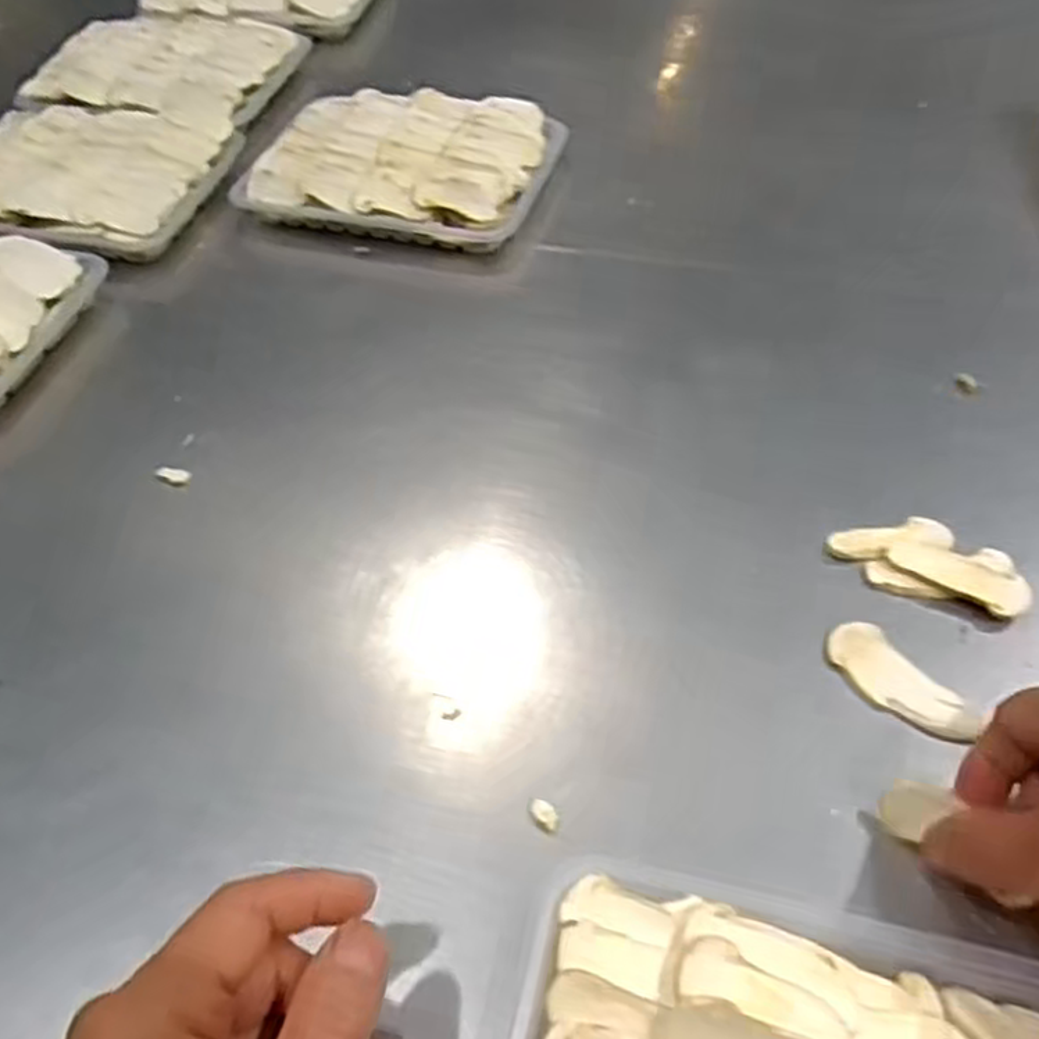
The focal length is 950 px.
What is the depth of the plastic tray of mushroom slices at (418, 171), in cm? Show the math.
Opposite edges: (264, 150), (543, 188)
Physical size ≈ 17.5 cm
Size in the image = √((543 − 264)² + (188 − 150)²) = 282 px
Distance = focal length × physical size / size in the image = 950 × 17.5 / 282 = 59.0 cm
